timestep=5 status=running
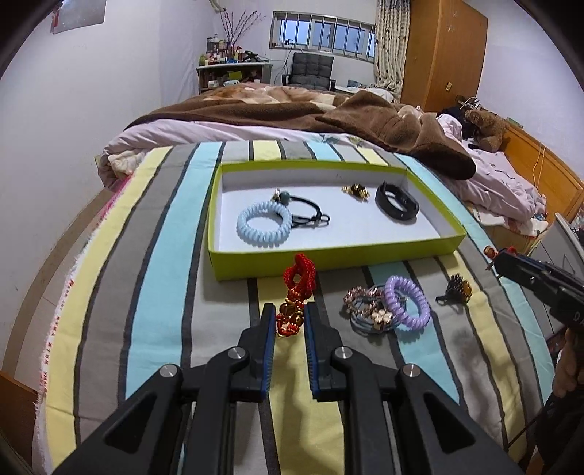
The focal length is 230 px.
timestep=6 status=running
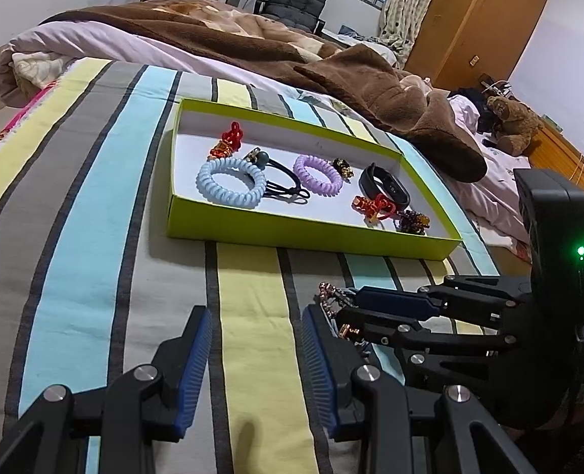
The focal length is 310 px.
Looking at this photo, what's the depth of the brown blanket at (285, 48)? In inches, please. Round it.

30 in

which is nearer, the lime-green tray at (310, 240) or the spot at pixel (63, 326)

The spot at pixel (63, 326)

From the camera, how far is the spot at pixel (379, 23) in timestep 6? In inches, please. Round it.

85 in

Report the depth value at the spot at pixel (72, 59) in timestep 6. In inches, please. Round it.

17 in

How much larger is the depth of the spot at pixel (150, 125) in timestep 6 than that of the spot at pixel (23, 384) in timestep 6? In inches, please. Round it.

7 in

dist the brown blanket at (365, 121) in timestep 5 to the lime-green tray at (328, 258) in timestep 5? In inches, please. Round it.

26 in

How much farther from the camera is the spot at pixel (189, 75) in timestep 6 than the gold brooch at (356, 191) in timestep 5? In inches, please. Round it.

4 in

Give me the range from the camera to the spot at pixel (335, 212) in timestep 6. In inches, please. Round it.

11 in

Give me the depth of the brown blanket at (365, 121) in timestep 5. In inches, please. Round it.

25 in

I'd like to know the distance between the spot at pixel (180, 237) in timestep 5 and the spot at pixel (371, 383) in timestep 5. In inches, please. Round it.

8 in

